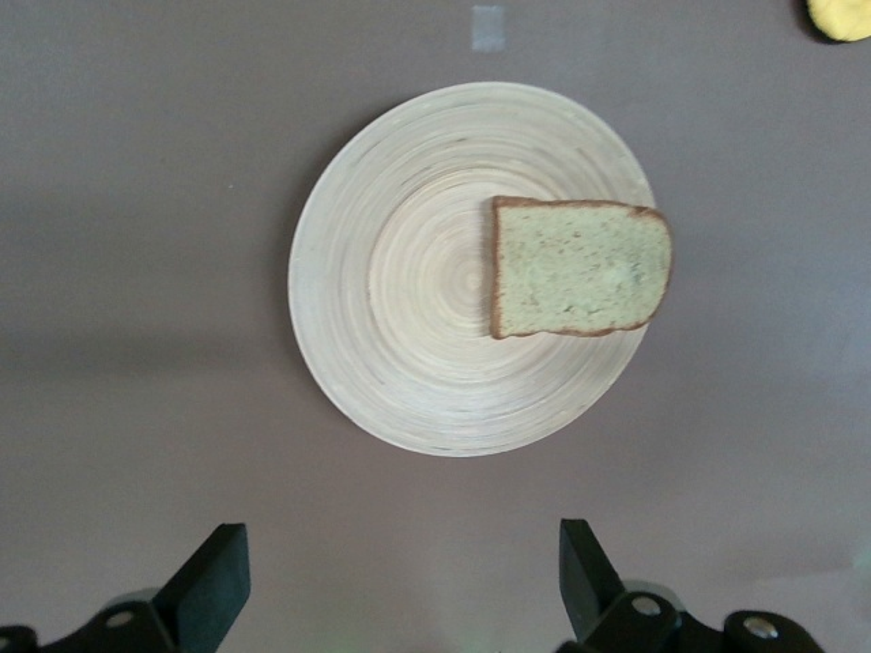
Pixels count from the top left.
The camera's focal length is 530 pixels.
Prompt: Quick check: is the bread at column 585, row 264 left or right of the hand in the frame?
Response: right

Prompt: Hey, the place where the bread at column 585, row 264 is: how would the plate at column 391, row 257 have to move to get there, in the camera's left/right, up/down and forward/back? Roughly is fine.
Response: right: 15 cm / down: 0 cm / forward: 0 cm

